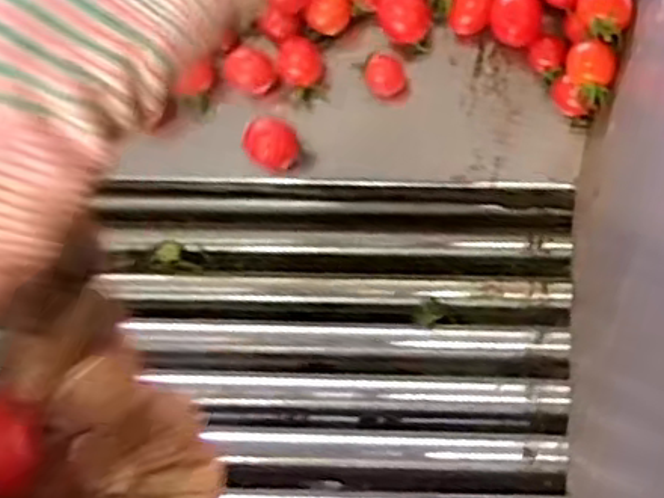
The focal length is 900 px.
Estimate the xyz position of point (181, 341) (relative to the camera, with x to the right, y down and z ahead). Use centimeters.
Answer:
(-7.4, 4.9, 52.1)

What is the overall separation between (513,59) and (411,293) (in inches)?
5.66

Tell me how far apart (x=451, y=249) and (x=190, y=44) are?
30.3cm

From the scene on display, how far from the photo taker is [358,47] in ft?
1.741

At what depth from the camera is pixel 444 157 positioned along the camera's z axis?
0.496m

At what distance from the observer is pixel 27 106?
0.750 ft

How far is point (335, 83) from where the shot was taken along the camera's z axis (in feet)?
1.719

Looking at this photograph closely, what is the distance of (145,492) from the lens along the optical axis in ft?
0.853

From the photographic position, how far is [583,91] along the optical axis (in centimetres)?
44.9

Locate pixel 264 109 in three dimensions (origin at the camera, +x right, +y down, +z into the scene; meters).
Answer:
(-0.033, -0.079, 0.527)

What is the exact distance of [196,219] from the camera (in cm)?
56.8

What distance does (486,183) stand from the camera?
1.600 feet

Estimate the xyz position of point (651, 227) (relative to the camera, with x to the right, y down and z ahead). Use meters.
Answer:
(0.164, -0.011, 0.439)

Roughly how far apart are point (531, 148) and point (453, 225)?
0.070m

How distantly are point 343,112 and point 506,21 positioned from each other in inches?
4.18

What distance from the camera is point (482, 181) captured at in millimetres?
488
